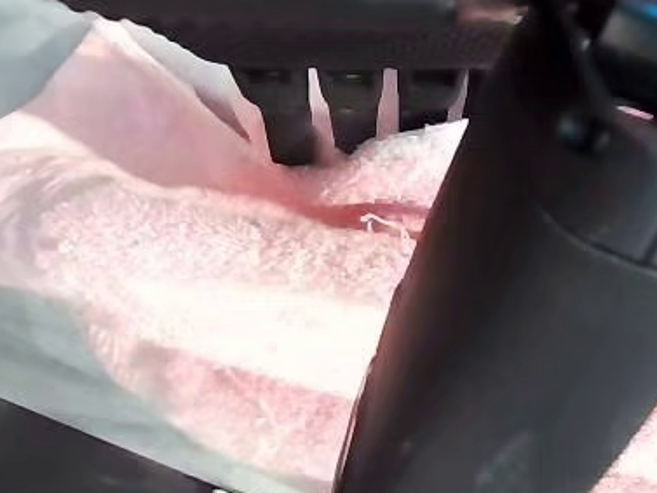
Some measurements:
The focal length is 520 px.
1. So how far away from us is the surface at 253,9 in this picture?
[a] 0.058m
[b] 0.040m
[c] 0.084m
[a]
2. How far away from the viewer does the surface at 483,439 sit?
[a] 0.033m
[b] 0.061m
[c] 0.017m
[b]
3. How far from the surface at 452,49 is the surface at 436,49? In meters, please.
0.002m.
